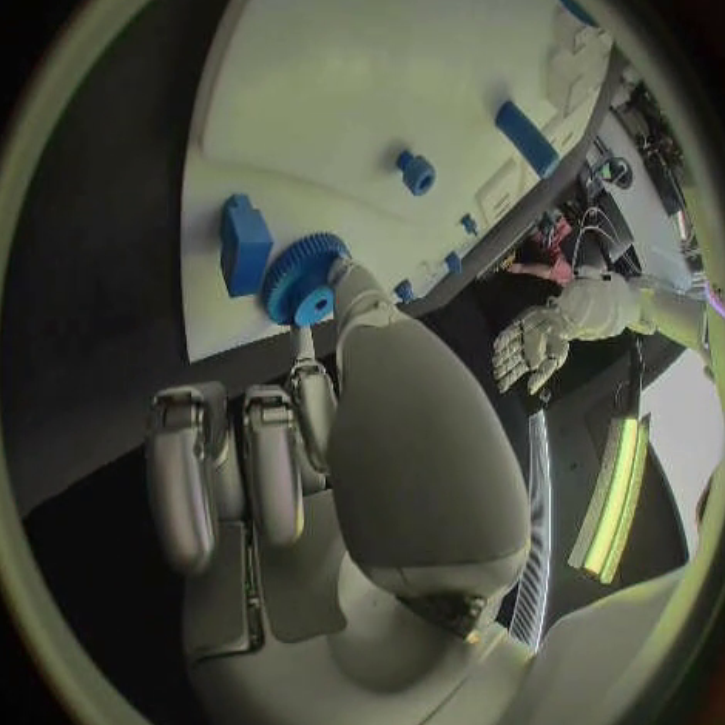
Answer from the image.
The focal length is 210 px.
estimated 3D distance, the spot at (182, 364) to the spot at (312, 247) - 11 centimeters
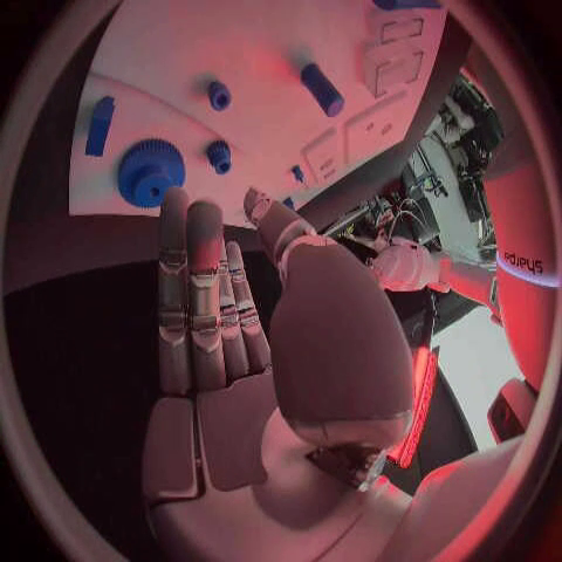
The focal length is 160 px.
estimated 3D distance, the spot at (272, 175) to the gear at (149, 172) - 16 centimeters
